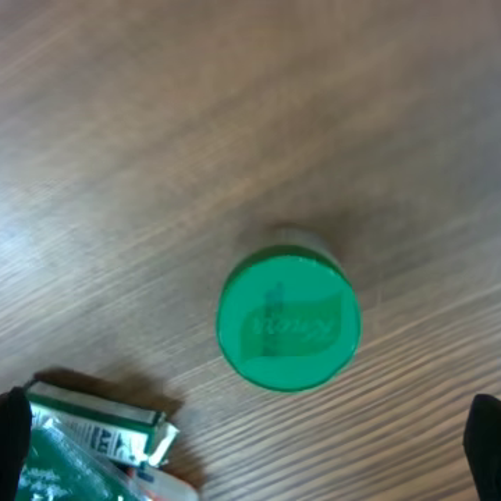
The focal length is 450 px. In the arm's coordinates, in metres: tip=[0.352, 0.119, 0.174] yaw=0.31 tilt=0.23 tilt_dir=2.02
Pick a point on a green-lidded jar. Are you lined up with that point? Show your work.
Green-lidded jar: pixel (290, 319)
Going straight down, the gripper lands at: (256, 281)
Offset right in the image ≈ 0.015 m
Offset up in the image ≈ -0.016 m
Image right, in the arm's axes = (cos(yaw), sin(yaw)) = (cos(0.31), sin(0.31)) = (0.952, 0.305)
Image up, in the arm's axes = (-sin(yaw), cos(yaw)) = (-0.305, 0.952)
Move = offset right · image right + offset up · image up = 0.015 · (0.952, 0.305) + (-0.016) · (-0.305, 0.952) = (0.019, -0.011) m
Target = tip + move = (0.352, 0.119) + (0.019, -0.011) = (0.371, 0.108) m
Distance to move = √(0.019² + (-0.011)²) = 0.022 m
Lined up (within 0.02 m)? 0.022 ≥ 0.02, so no
